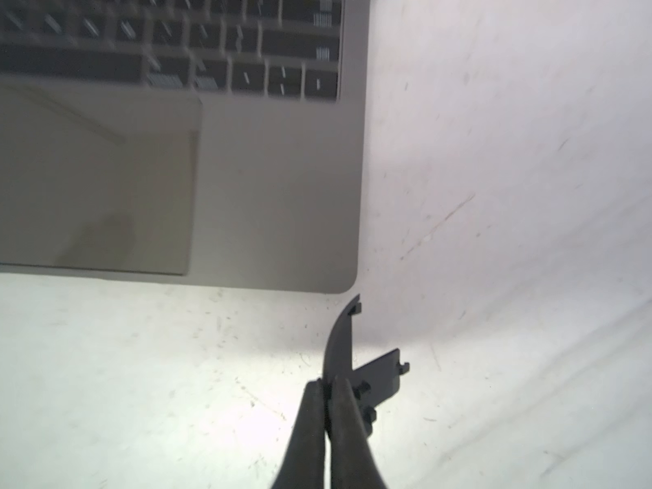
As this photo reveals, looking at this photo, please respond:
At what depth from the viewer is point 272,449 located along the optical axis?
0.15 m

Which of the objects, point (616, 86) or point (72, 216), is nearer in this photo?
point (72, 216)

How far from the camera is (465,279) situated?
154 millimetres

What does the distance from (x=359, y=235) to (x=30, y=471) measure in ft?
0.66

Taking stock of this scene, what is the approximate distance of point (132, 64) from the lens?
0.14 m

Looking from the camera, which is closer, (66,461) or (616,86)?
(66,461)

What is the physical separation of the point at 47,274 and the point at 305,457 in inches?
6.54

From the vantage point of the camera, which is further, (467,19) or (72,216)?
(467,19)

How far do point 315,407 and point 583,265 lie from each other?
0.564 ft

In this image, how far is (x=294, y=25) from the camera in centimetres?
14.5

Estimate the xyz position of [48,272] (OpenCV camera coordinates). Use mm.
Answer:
(-142, 13, 139)

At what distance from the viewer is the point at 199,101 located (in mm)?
142

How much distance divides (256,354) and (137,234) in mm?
85

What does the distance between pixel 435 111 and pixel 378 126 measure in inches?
1.34

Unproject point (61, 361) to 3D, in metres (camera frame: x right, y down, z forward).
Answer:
(-0.138, 0.057, 0.143)

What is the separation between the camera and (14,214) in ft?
0.45

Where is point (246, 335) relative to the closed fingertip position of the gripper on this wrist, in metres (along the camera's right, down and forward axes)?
(-0.043, -0.003, 0.052)

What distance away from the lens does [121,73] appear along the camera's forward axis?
0.14 meters

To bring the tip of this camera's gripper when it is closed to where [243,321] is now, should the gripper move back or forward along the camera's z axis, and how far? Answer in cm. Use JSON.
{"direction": "forward", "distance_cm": 5.2}

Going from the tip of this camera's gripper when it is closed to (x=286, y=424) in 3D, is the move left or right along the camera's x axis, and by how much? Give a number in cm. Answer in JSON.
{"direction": "left", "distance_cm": 2.1}

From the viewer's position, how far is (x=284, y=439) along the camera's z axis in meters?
0.15

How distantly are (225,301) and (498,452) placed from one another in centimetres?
16.6

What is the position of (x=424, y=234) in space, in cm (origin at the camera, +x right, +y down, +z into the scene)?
(5.5, -0.6, 15.4)

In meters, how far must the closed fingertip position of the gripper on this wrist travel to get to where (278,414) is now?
0.07

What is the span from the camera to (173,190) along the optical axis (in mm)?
141
